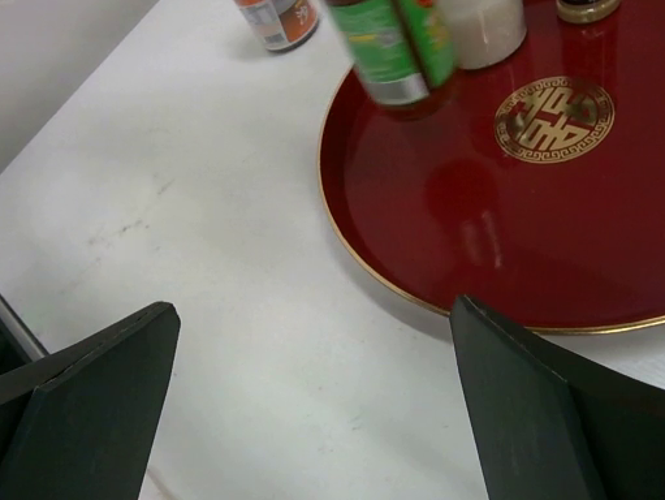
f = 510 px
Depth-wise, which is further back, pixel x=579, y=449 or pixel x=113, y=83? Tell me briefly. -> Seen from the camera, of pixel x=579, y=449 and pixel x=113, y=83 the further one is pixel x=113, y=83.
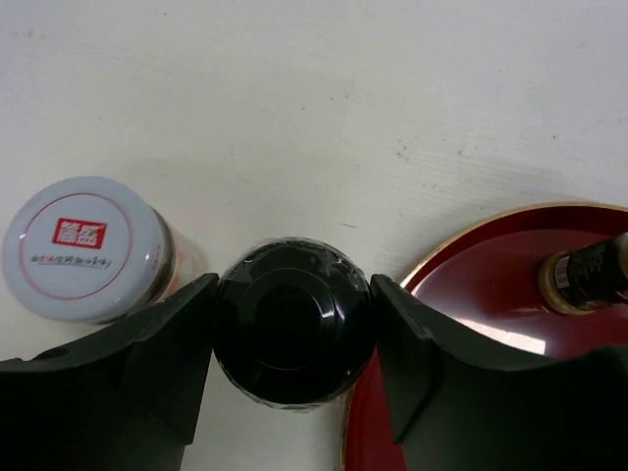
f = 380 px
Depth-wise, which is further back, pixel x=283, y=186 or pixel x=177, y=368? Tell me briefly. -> Seen from the camera, of pixel x=283, y=186 and pixel x=177, y=368 the further one is pixel x=283, y=186.
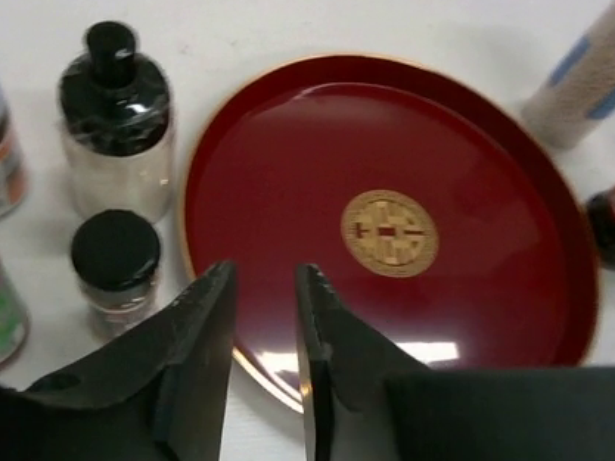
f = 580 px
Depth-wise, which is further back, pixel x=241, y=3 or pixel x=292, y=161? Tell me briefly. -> Seen from the camera, of pixel x=241, y=3 and pixel x=292, y=161 the further one is pixel x=241, y=3.
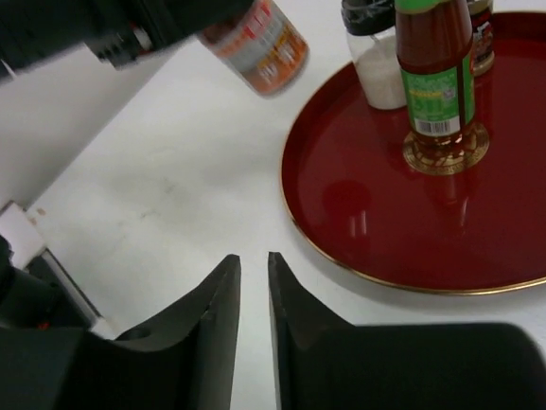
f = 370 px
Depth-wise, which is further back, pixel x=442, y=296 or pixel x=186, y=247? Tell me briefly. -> Seen from the camera, of pixel x=442, y=296 and pixel x=186, y=247 the further one is pixel x=186, y=247.
